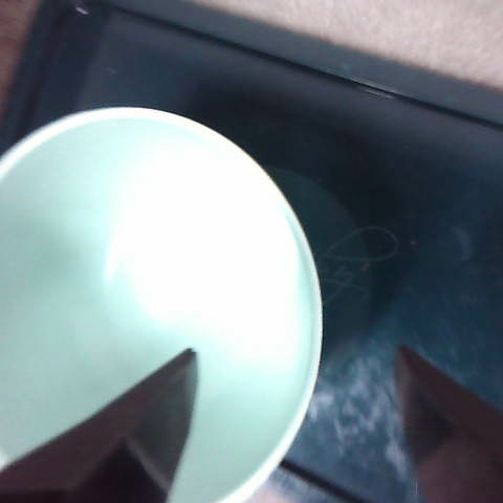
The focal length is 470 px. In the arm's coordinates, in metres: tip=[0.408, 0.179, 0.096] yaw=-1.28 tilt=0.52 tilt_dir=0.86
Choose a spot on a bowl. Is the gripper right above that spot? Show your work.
Bowl: pixel (108, 284)
Spot straight below the gripper: (311, 354)
Gap right in the picture ≈ -0.093 m
Gap up in the picture ≈ 0.018 m
Picture right, in the arm's axes = (cos(yaw), sin(yaw)) = (cos(-1.28), sin(-1.28)) = (0.287, -0.958)
Picture up, in the arm's axes = (-sin(yaw), cos(yaw)) = (0.958, 0.287)
Move = gap right * picture right + gap up * picture up = -0.093 * (0.287, -0.958) + 0.018 * (0.958, 0.287) = (-0.009, 0.094) m
Target = tip + move = (0.408, 0.179) + (-0.009, 0.094) = (0.399, 0.273) m
Length of the move = sqrt((-0.009)^2 + 0.094^2) = 0.094 m
Lined up (within 0.02 m)? 0.094 >= 0.02, so no
